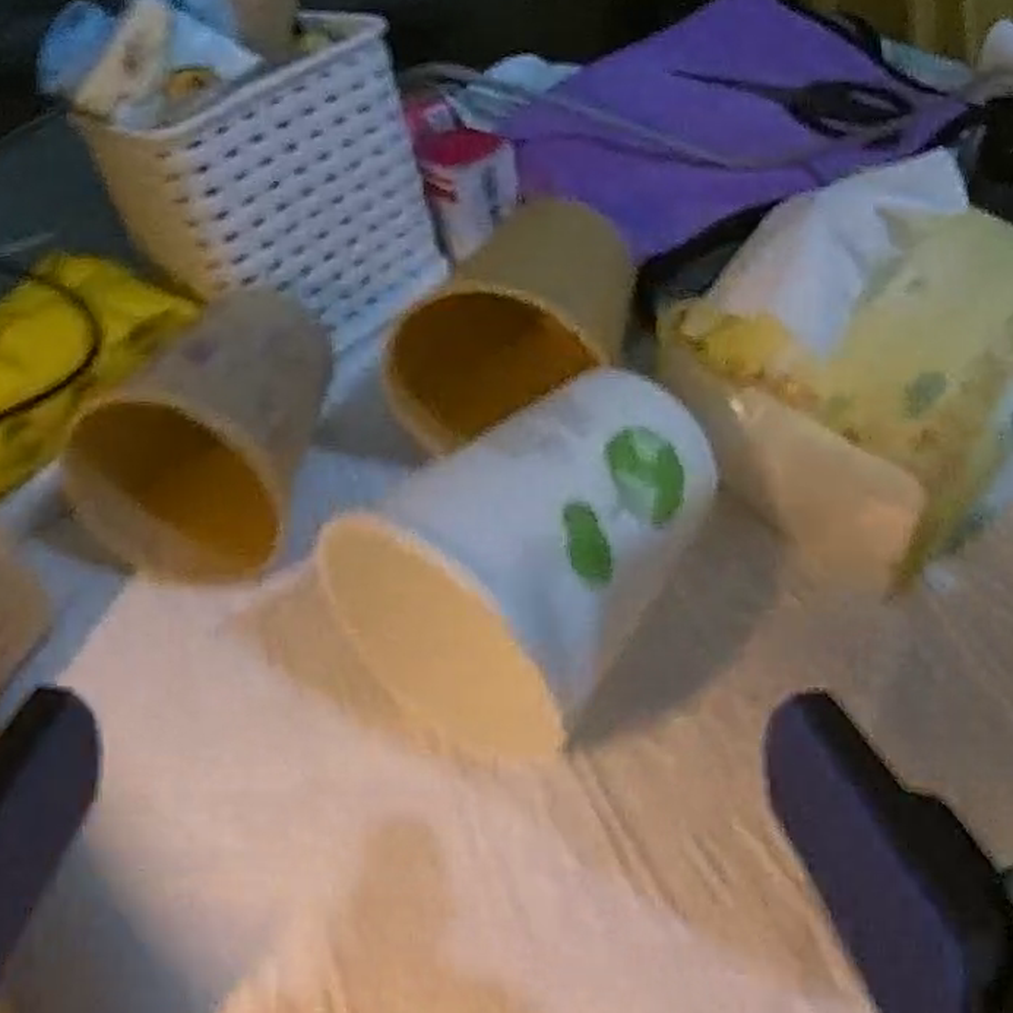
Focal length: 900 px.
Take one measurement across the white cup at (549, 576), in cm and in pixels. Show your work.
True span: about 5.7 cm
Edge pixels: (473, 443), (604, 671)
Span in the image = sqrt((604 - 473)^2 + (671 - 443)^2) = 263 px
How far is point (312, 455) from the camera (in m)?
0.311
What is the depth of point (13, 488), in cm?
29.3
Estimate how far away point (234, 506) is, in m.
0.283
